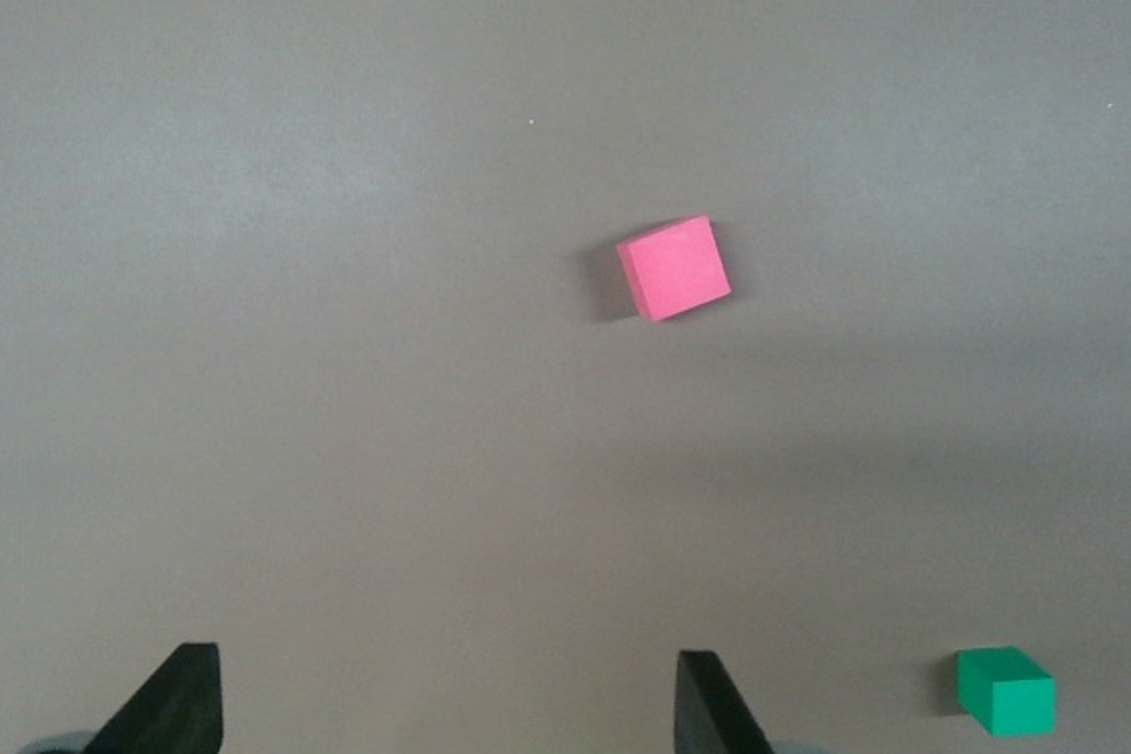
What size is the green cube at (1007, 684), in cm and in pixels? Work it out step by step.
Actual span: about 6.9 cm
Edges: (1007, 649), (1007, 735)
Span in pixels = 735 - 649 = 86 px
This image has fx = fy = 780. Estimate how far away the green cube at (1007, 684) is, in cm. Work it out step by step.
Depth = focal length * actual span / span in pixels = 780 * 6.9 / 86 = 62.6 cm
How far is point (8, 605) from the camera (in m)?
0.680
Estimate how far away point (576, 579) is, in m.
0.661
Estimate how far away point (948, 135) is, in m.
0.584
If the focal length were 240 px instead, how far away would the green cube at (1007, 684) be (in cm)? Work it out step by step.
Depth = focal length * actual span / span in pixels = 240 * 6.9 / 86 = 19.3 cm
